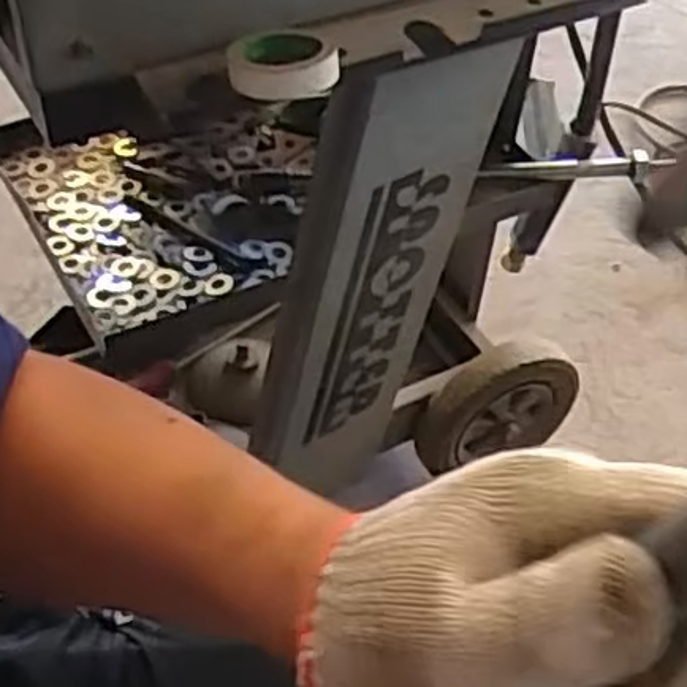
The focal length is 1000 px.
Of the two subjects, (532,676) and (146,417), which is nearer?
(532,676)

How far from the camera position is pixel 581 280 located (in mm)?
1360

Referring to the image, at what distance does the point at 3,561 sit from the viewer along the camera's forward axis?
42.7 centimetres

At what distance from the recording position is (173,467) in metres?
0.376

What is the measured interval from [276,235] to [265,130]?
5.61 inches

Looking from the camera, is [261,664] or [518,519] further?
[261,664]

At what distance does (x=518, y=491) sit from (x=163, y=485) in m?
0.161

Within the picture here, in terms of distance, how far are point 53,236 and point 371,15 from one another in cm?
37.9

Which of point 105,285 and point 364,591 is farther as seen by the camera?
point 105,285

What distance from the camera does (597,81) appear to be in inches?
38.57

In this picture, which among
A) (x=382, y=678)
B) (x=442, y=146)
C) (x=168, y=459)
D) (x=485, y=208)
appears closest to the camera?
(x=382, y=678)

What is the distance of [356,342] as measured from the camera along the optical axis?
0.866 metres

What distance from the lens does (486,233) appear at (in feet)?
3.309

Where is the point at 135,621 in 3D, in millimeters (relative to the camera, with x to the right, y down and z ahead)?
(-127, 170, 628)

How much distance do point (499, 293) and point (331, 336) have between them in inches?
23.22

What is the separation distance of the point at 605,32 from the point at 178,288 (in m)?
0.488

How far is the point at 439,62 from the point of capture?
2.101 feet

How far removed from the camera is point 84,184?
899mm

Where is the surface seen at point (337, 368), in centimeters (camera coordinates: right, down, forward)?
(-0.4, 2.1, 87.7)

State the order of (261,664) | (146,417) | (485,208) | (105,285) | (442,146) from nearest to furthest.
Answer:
(146,417)
(261,664)
(442,146)
(105,285)
(485,208)

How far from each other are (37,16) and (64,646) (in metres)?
0.353

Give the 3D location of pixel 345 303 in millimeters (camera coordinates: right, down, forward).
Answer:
(2, -33, 827)

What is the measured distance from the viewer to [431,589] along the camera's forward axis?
246mm
